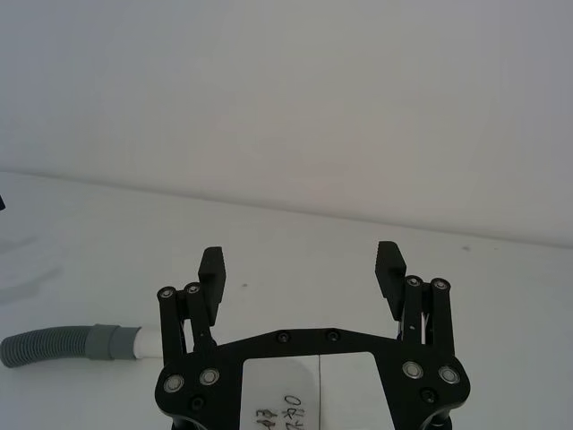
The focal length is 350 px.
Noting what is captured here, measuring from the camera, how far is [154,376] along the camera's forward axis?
26.1cm

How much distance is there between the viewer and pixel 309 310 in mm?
322

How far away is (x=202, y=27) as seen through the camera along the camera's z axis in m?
0.365

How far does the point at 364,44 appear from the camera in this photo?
13.43 inches

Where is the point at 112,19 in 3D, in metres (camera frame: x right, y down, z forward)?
(-0.193, -0.215, 0.383)

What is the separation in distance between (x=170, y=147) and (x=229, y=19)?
0.176 metres

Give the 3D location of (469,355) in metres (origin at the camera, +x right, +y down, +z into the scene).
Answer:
(0.151, 0.117, 0.289)

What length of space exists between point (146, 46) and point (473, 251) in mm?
437

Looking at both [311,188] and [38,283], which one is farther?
[311,188]

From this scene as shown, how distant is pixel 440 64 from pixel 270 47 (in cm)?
16.8

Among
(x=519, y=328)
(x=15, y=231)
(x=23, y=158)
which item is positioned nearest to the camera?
(x=519, y=328)

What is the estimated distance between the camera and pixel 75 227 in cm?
40.4

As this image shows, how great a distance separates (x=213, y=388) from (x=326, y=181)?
346 millimetres

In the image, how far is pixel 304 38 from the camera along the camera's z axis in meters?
0.349

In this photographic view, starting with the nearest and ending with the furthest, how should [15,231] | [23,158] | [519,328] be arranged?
[519,328], [15,231], [23,158]

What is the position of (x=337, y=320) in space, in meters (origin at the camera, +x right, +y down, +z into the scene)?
(0.044, 0.094, 0.314)

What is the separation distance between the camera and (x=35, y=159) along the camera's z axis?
0.507m

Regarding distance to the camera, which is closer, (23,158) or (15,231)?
(15,231)

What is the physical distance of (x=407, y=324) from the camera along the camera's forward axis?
130 millimetres

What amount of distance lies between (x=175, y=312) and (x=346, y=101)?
301 mm

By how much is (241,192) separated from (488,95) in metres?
0.298

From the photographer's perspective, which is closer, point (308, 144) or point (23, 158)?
point (308, 144)

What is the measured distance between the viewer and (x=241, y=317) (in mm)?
311
